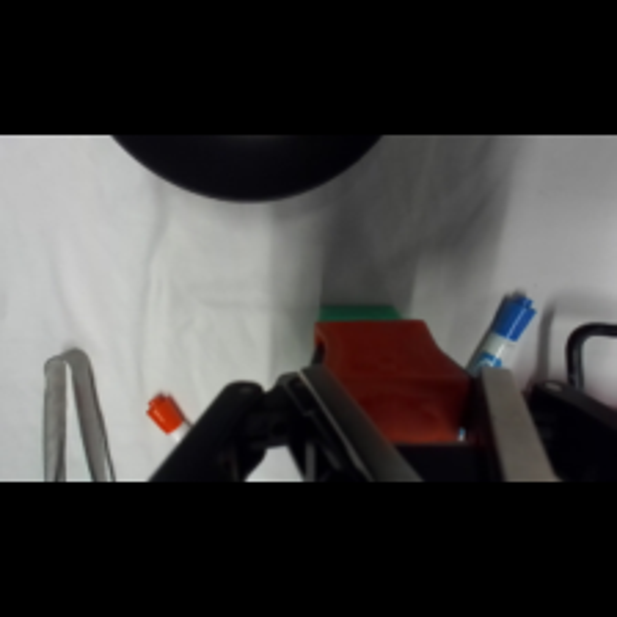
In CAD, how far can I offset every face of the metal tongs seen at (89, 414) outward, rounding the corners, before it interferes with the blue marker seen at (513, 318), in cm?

approximately 29 centimeters

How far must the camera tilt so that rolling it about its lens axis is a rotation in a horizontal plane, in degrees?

approximately 15 degrees

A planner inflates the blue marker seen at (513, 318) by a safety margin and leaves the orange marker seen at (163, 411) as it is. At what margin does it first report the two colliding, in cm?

approximately 22 centimeters

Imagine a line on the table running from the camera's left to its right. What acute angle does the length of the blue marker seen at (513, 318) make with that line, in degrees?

approximately 62 degrees

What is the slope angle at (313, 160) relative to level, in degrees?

approximately 61 degrees

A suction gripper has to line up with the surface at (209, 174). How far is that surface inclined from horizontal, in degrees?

approximately 59 degrees

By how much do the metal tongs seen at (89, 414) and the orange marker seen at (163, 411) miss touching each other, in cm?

approximately 4 centimeters

